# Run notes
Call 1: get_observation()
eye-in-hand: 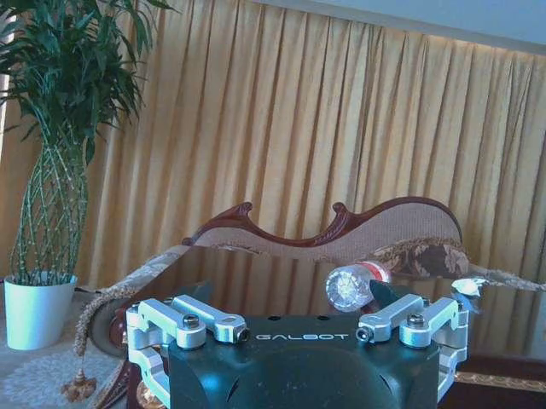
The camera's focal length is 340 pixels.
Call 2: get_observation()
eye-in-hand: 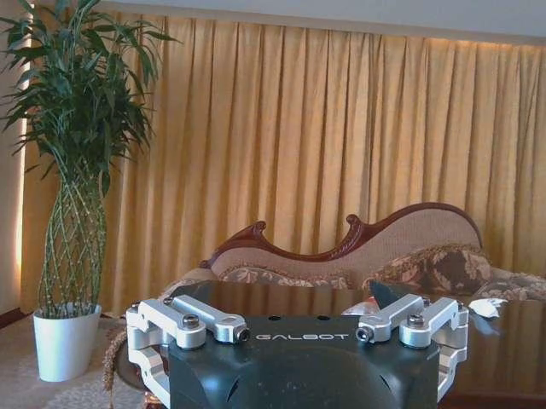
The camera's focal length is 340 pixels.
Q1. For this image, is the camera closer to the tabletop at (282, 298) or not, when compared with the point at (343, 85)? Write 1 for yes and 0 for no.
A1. 1

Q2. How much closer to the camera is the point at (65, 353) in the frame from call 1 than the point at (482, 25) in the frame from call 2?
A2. 52 cm

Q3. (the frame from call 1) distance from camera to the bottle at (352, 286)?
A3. 47 cm

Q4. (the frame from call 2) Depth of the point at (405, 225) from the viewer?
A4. 201 cm

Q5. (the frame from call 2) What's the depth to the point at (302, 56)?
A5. 254 cm

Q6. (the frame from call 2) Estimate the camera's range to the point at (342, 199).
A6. 253 cm

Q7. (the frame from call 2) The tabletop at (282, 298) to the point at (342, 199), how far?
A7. 190 cm

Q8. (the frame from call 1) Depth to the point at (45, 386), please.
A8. 146 cm

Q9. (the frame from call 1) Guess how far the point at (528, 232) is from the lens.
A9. 269 cm

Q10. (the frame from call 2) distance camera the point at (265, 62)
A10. 254 cm

